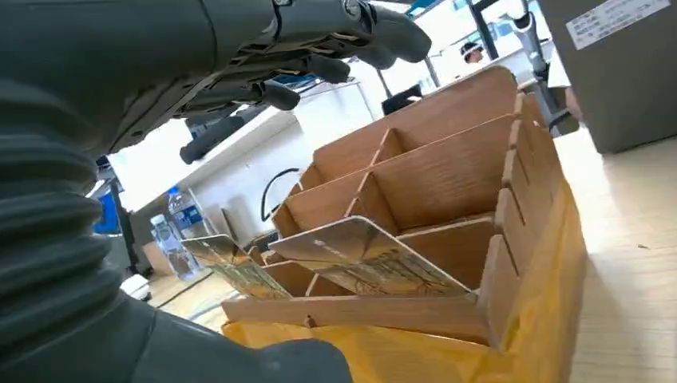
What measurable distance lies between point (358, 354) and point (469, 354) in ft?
0.195

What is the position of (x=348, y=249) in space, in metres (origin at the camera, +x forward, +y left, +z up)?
(0.117, -0.001, -0.018)

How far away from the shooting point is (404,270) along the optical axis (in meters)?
0.118

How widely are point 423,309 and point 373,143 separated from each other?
18.5 cm

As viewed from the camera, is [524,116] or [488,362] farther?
[524,116]

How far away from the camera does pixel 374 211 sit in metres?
0.237

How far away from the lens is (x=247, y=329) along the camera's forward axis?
0.232 meters

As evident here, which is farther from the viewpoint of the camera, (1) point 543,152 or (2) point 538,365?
(1) point 543,152

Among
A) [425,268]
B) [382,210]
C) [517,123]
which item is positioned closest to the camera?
[425,268]

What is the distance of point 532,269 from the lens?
145mm

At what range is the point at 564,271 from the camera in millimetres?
174

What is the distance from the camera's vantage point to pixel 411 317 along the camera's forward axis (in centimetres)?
13.5

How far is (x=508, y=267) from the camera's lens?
0.128 meters

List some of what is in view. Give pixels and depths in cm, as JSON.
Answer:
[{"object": "organizer", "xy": [479, 167], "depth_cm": 21.0}]

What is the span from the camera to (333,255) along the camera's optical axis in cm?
12.5

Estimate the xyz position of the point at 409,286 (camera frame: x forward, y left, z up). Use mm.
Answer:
(128, -23, -33)

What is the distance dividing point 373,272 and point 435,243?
4.1cm

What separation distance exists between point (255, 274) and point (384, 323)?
0.262ft
